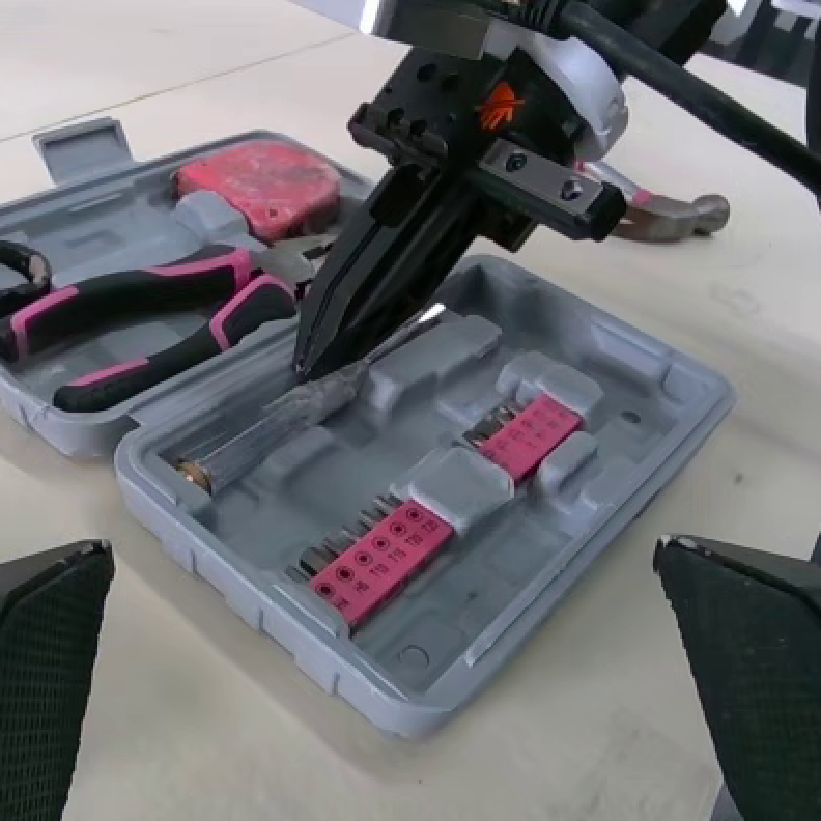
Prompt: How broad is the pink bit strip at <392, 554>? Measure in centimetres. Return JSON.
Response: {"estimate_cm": 1.7}

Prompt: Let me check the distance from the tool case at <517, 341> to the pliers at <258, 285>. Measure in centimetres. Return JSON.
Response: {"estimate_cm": 10.4}

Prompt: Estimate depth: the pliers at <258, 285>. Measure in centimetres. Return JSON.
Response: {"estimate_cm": 29.5}

